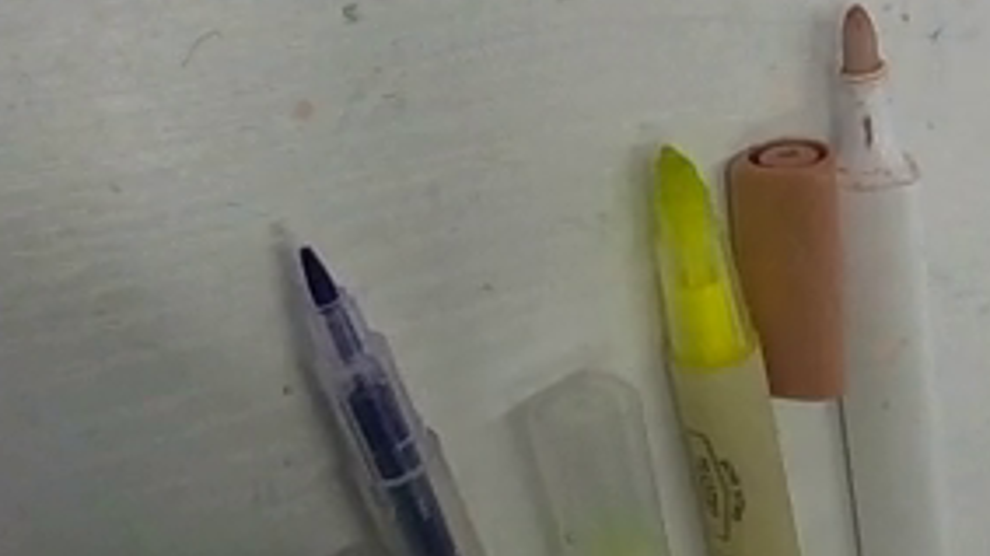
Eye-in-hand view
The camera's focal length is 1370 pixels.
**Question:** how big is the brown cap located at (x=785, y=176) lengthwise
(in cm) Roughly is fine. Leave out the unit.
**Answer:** 3

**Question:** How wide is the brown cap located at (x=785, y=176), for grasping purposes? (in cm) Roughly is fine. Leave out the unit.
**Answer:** 1

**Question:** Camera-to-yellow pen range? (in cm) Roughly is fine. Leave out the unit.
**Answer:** 16

